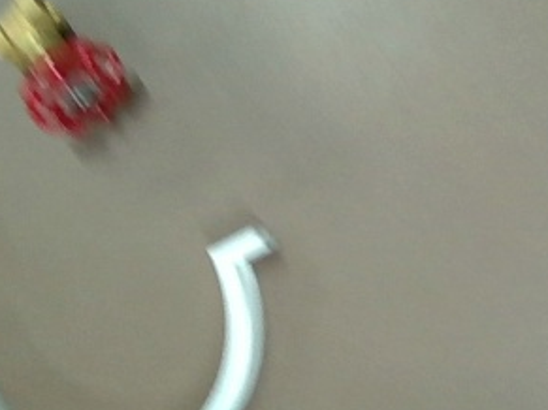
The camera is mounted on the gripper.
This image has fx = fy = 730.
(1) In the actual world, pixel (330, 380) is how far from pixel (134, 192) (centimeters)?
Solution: 14.2
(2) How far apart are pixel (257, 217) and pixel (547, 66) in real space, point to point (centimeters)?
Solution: 16.6
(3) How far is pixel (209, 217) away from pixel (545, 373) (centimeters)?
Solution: 18.9
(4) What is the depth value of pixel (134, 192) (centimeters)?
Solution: 39.8
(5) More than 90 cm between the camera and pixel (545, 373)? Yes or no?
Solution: No.
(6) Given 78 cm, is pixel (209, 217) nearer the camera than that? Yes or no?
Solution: Yes.
